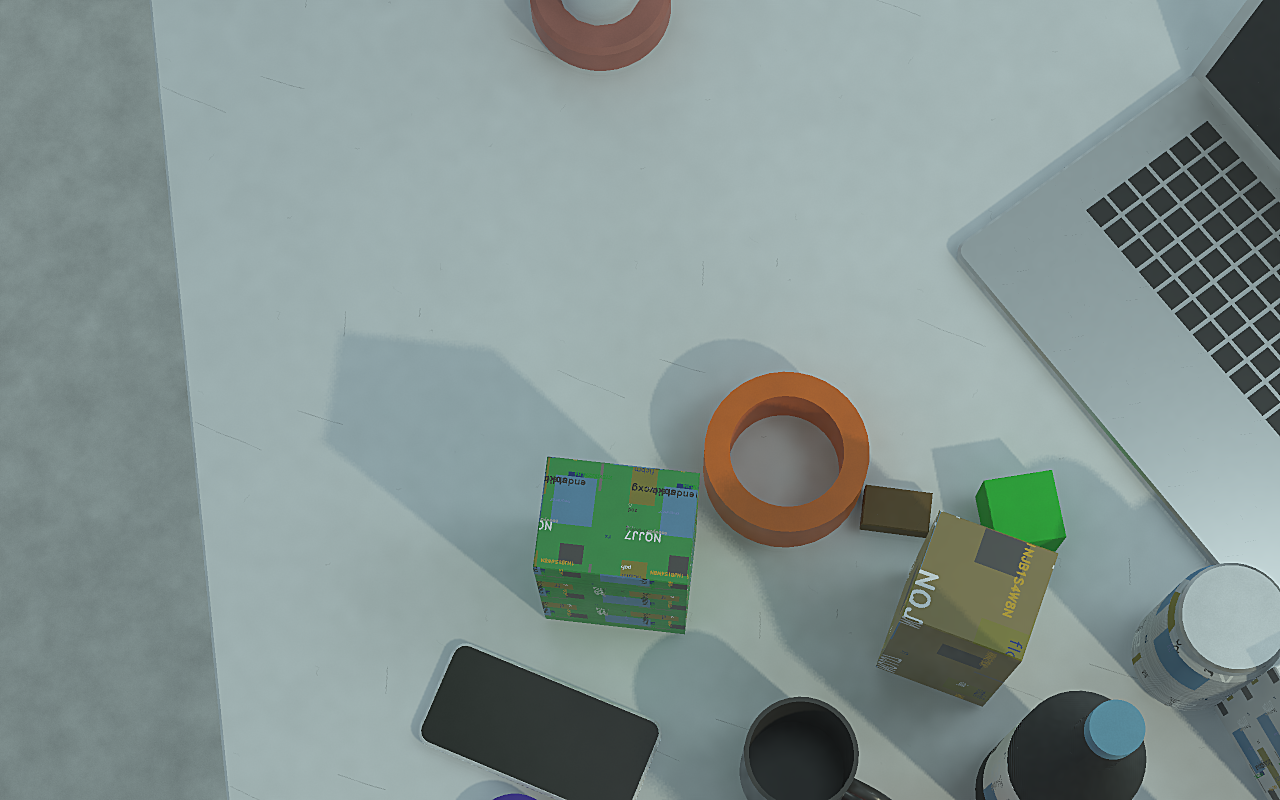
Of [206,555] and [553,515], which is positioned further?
[206,555]

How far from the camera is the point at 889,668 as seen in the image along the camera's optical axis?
157.2 cm

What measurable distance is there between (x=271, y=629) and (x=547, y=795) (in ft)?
0.71

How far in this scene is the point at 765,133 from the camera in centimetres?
169.1

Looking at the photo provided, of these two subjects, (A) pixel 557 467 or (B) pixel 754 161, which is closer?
(A) pixel 557 467

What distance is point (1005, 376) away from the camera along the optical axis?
1640 millimetres

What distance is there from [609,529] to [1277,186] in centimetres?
56.3

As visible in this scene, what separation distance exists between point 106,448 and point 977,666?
4.514 ft

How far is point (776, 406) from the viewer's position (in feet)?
5.28

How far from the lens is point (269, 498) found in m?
1.62

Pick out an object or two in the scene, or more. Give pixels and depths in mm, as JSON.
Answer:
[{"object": "bottle", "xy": [1068, 752], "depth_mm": 1333}]

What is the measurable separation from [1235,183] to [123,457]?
1360 mm

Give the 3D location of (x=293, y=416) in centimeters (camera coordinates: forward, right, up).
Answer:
(163.6, -23.9, -1.1)

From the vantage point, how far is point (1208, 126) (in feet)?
5.50

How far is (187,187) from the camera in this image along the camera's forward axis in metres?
1.68

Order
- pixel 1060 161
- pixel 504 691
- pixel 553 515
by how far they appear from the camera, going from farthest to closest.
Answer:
1. pixel 1060 161
2. pixel 504 691
3. pixel 553 515

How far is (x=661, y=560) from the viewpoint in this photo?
143.6 centimetres

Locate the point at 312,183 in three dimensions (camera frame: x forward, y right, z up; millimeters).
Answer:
(1683, -232, 153)
